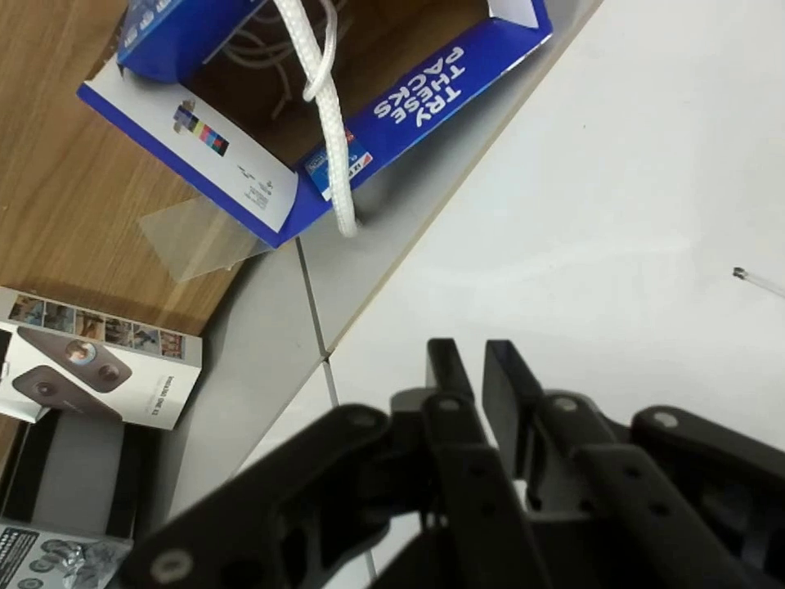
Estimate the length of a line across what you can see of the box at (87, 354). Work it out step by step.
True size ≈ 12.1 cm
Opposite edges: (73, 411), (99, 312)
Apparent size = √((99 − 73)² + (411 − 312)²) = 102 px
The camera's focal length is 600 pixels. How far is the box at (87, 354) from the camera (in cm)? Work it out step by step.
Distance = focal length × true size / apparent size = 600 × 12.1 / 102 = 71.2 cm
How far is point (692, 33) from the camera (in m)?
0.307
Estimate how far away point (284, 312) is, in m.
0.615
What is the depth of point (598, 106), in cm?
34.5
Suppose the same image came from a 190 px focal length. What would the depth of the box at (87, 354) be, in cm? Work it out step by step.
Distance = focal length × true size / apparent size = 190 × 12.1 / 102 = 22.5 cm
